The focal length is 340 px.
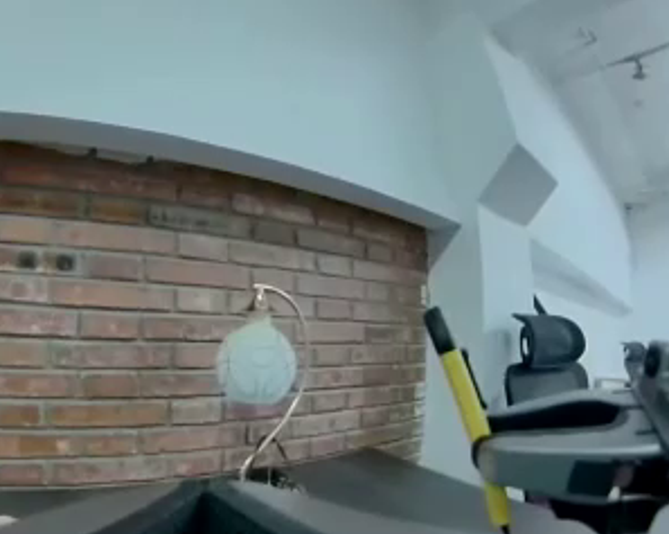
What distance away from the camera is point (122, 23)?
50.1cm

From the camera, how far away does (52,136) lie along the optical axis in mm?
445

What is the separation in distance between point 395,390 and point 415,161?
66.3 centimetres

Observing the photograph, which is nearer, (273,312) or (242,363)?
(242,363)

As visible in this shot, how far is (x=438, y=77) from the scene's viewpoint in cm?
120.1

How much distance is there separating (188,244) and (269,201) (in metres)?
0.238

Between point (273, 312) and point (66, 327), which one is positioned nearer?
point (66, 327)

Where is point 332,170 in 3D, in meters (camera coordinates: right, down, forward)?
(0.001, -0.214, 0.773)

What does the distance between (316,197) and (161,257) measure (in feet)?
1.481

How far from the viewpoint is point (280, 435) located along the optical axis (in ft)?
2.418

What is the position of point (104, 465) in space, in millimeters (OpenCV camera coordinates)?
(-409, 377, 466)

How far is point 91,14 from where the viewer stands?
18.15 inches

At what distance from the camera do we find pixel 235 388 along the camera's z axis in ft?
1.556

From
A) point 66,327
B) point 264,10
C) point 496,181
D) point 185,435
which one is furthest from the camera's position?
point 496,181

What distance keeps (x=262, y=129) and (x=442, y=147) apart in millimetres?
682

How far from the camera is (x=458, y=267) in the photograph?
112.1 cm

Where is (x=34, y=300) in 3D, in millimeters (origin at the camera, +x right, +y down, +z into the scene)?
(-515, 46, 437)

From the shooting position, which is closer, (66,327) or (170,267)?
(66,327)

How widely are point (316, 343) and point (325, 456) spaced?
0.979 ft

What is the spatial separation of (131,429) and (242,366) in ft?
0.968

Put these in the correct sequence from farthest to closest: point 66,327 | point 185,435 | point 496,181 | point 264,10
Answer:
point 496,181 > point 264,10 > point 185,435 > point 66,327

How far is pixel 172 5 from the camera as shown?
0.579 metres

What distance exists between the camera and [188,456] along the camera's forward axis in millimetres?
582
